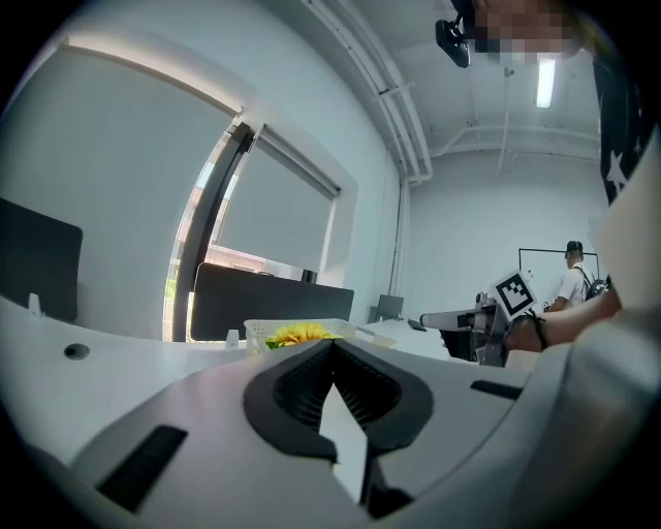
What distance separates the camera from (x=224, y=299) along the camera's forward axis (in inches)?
15.73

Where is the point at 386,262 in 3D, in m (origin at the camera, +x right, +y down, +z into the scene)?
(0.606, -0.008, 1.635)

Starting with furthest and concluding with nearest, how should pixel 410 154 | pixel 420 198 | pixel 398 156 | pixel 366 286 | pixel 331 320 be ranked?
pixel 420 198, pixel 398 156, pixel 410 154, pixel 366 286, pixel 331 320

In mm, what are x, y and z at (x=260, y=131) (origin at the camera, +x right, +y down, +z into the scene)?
(-361, -682, 621)

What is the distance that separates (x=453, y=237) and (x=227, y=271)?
2.333 m

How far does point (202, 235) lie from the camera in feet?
1.833

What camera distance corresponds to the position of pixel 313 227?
100.9cm

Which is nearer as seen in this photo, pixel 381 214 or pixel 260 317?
pixel 260 317

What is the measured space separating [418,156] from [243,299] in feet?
8.476

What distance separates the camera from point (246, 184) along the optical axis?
0.641m

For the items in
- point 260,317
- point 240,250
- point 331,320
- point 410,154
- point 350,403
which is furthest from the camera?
point 410,154

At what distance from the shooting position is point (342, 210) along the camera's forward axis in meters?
1.095

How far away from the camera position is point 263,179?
708mm

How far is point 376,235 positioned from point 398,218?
2.635 feet

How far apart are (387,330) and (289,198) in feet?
3.628

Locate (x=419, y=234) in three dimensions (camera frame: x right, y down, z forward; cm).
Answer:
(123.5, -41.3, 197.7)

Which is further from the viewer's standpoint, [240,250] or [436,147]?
[436,147]

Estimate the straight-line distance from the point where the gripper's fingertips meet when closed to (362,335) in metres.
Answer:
0.439

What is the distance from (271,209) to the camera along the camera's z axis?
75.9 cm

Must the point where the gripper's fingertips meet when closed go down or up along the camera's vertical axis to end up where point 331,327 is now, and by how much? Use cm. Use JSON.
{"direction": "down", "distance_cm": 17.4}

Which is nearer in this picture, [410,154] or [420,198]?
[410,154]

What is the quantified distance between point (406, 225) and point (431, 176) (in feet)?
2.671

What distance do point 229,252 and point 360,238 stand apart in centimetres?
85.8

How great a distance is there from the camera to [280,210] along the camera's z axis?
80.3cm

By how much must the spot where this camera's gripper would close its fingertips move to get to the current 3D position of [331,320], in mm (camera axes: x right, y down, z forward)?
(-7, 152, 430)

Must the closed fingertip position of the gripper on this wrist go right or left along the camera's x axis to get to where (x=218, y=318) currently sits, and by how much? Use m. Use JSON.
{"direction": "left", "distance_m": 0.337}

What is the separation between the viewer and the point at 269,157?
710 mm
